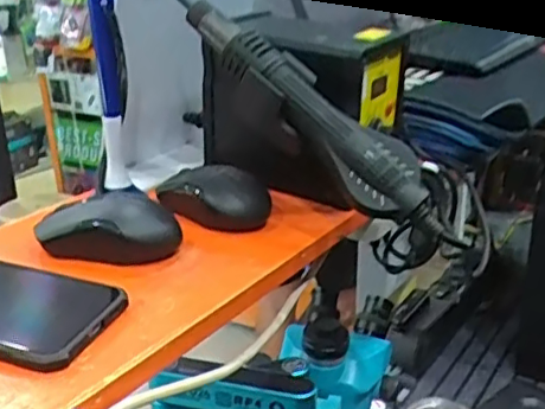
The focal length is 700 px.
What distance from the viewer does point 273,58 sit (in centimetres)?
55.7

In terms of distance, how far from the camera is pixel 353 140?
21.09 inches

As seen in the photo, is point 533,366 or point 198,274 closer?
point 198,274

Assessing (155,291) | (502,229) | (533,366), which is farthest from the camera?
(502,229)

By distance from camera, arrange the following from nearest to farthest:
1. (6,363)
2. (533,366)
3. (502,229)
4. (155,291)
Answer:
(6,363)
(155,291)
(533,366)
(502,229)

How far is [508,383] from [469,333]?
236 millimetres

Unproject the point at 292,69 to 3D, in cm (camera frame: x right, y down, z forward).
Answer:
(1.6, -10.9, 57.0)

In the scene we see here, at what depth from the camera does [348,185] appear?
1.734ft

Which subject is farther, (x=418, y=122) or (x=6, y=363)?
(x=418, y=122)

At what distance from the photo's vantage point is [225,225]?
55.4 centimetres

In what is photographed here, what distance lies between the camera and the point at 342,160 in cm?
52.7

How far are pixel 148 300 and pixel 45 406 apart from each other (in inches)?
4.36

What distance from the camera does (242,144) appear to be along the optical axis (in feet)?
2.025

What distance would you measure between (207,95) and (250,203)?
0.147 metres

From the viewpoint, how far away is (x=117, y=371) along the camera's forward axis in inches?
15.11

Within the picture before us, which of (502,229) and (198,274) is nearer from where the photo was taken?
(198,274)

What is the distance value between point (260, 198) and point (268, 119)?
2.50 inches

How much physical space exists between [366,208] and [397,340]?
31.38 inches

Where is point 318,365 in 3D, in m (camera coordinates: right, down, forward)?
(0.049, 0.175, 0.760)

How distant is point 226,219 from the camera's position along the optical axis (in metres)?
0.552

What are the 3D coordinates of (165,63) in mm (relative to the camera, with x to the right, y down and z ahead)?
(-107, -141, 707)

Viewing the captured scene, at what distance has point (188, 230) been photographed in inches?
21.62

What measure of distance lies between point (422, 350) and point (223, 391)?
2.302ft
